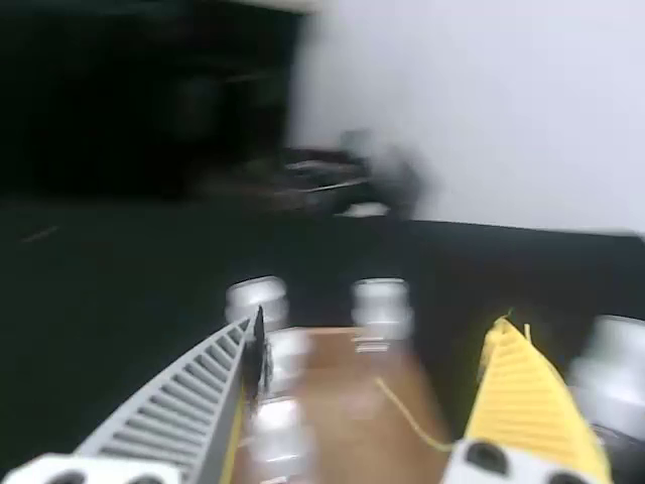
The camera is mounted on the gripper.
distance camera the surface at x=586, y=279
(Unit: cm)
around 59.0 centimetres
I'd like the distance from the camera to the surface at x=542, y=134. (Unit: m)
around 1.012 metres
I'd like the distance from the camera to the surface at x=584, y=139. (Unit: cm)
around 89.9 centimetres
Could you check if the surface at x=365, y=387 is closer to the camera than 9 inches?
no
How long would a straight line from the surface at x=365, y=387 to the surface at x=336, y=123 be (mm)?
around 1795 millimetres
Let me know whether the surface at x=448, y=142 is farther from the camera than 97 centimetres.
yes
